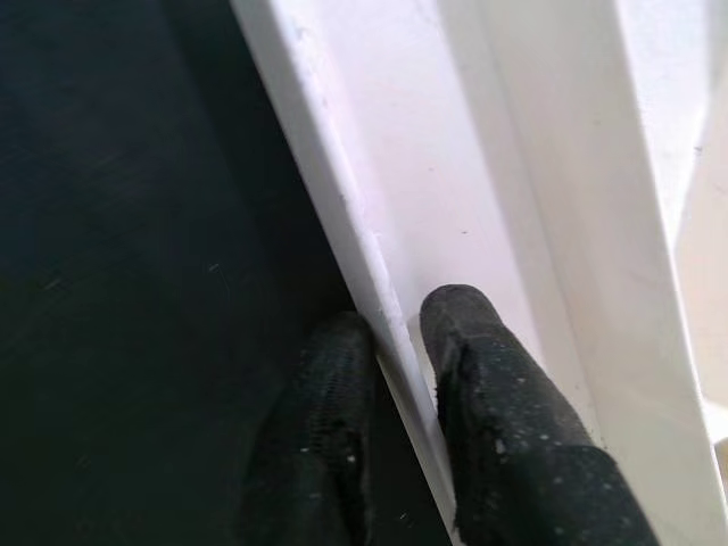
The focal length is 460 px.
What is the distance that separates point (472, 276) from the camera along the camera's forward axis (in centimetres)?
12.2

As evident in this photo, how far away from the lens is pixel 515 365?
2.57 inches

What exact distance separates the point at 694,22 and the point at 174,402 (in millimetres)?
166

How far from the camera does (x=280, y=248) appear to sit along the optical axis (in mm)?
114

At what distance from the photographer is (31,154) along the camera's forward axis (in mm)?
96

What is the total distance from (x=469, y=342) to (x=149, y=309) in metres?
0.076

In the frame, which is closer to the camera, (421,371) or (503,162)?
(421,371)

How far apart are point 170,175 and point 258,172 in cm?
2.0

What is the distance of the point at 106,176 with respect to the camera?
0.101m

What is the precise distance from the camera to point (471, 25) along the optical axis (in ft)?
0.390

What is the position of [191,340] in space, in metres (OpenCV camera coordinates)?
(-0.042, 0.018, 0.112)

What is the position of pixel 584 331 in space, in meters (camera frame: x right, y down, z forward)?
(0.061, 0.018, 0.127)

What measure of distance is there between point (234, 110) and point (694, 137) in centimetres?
13.7

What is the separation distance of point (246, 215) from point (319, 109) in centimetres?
4.6

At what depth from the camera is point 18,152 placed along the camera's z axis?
0.313ft

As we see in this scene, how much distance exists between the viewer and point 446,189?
0.120 m

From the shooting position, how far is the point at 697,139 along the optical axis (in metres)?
0.141

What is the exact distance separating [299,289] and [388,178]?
35 millimetres

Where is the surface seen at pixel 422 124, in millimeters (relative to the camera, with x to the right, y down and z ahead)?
(14, -36, 115)
